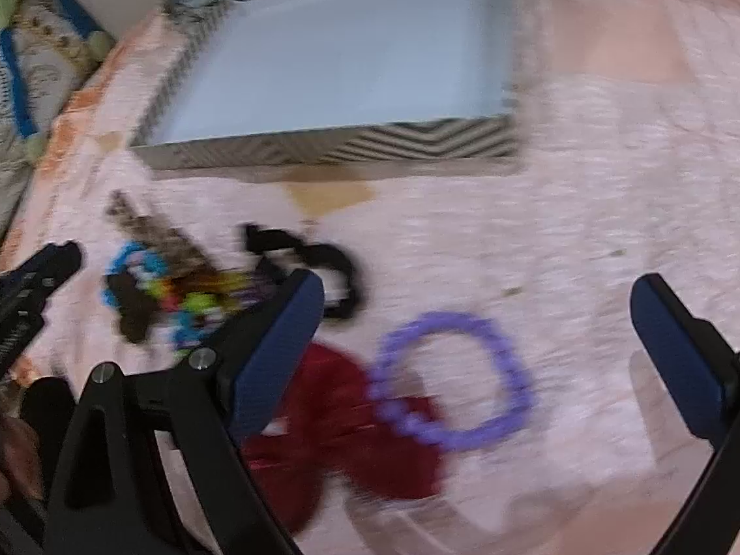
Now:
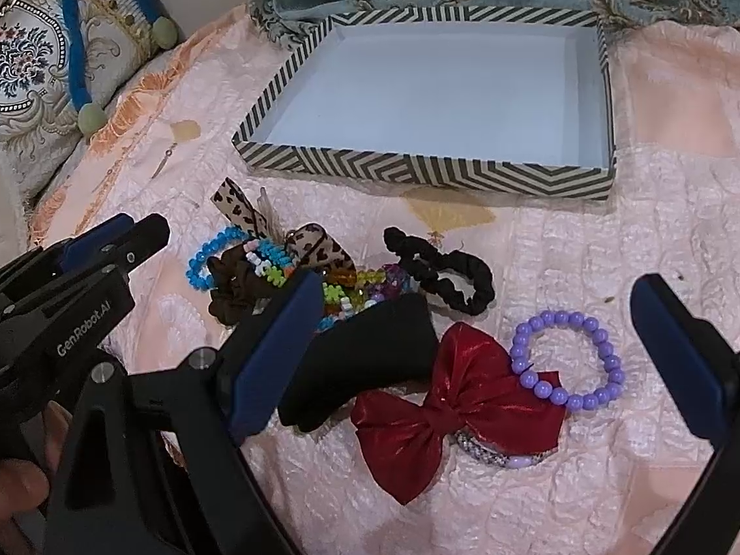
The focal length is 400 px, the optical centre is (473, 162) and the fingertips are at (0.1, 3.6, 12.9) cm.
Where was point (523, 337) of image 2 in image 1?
[392, 350]
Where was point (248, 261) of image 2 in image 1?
[131, 276]
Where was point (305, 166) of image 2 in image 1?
[194, 162]
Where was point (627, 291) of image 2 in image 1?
[544, 277]
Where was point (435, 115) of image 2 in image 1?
[322, 79]
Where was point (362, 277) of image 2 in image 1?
[229, 282]
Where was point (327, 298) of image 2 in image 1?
[197, 309]
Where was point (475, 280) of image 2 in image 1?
[350, 276]
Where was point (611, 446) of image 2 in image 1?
[518, 488]
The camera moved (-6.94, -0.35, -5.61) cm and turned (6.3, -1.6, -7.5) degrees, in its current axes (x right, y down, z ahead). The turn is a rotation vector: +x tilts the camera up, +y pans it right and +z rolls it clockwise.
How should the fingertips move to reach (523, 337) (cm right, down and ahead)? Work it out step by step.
In image 1: (392, 350)
Lens distortion: too large to triangulate
Estimated depth ≈ 20.4 cm
Right of the camera ≈ 2.7 cm
Down from the camera ≈ 9.6 cm
From the fingertips = (right, down, depth) − fingertips = (2.7, 9.6, 20.4) − (0.1, 3.6, 12.9) = (2.6, 6.0, 7.5) cm
Would closing now pinch that exact spot? no
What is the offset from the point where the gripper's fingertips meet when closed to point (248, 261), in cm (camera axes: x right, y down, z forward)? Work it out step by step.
In image 1: (131, 276)
Lens distortion: too large to triangulate
Estimated depth ≈ 24.1 cm
Right of the camera ≈ -15.7 cm
Down from the camera ≈ 6.9 cm
From the fingertips = (right, down, depth) − fingertips = (-15.7, 6.9, 24.1) − (0.1, 3.6, 12.9) = (-15.8, 3.3, 11.2) cm
Would closing now pinch that exact spot? no
